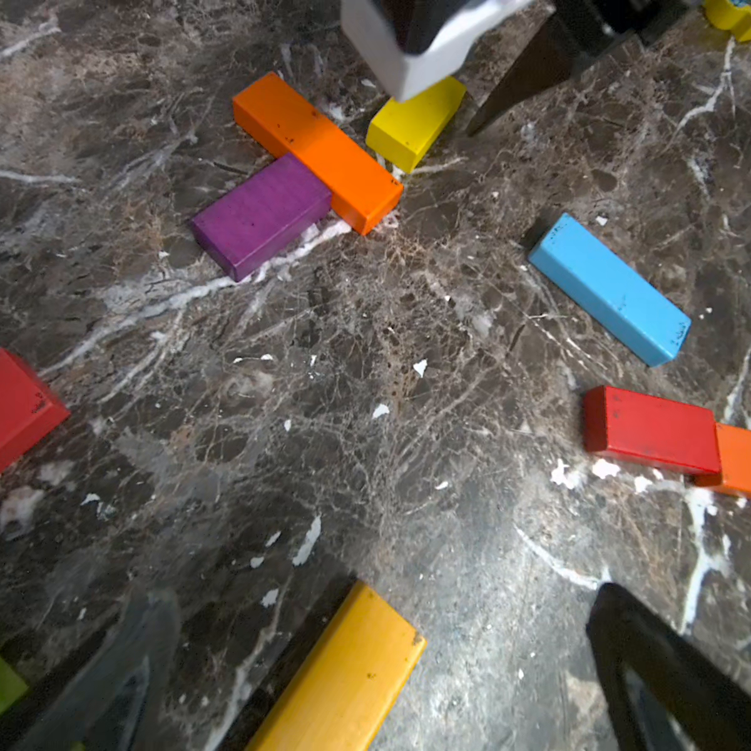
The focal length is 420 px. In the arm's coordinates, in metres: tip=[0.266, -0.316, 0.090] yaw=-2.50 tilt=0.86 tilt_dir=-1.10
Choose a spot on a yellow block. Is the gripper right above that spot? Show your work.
Yellow block: at (329, 713)
Spot straight below the gripper: (337, 576)
Gap right in the picture ~ -0.003 m
Gap up in the picture ~ -0.037 m
Picture right, in the arm's axes = (cos(yaw), sin(yaw)) = (cos(-2.50), sin(-2.50)) = (-0.801, -0.598)
Picture up, in the arm's axes = (-sin(yaw), cos(yaw)) = (0.598, -0.801)
Move = gap right * picture right + gap up * picture up = -0.003 * (-0.801, -0.598) + (-0.037) * (0.598, -0.801) = (-0.020, 0.031) m
Goal = tip + move = (0.266, -0.316) + (-0.020, 0.031) = (0.246, -0.285) m
Distance to move = sqrt((-0.020)**2 + 0.031**2) = 0.037 m
Lined up (within 0.02 m)? 0.037 >= 0.02, so no
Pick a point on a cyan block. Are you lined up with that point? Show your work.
Cyan block: at (604, 285)
Spot straight below the gripper: (337, 576)
Gap right in the picture ~ 0.132 m
Gap up in the picture ~ 0.127 m
Picture right, in the arm's axes = (cos(yaw), sin(yaw)) = (cos(-2.50), sin(-2.50)) = (-0.801, -0.598)
Picture up, in the arm's axes = (-sin(yaw), cos(yaw)) = (0.598, -0.801)
Move = gap right * picture right + gap up * picture up = 0.132 * (-0.801, -0.598) + 0.127 * (0.598, -0.801) = (-0.030, -0.181) m
Goal = tip + move = (0.266, -0.316) + (-0.030, -0.181) = (0.236, -0.497) m
Distance to move = sqrt((-0.030)**2 + (-0.181)**2) = 0.183 m
Lined up (within 0.02 m)? 0.183 >= 0.02, so no
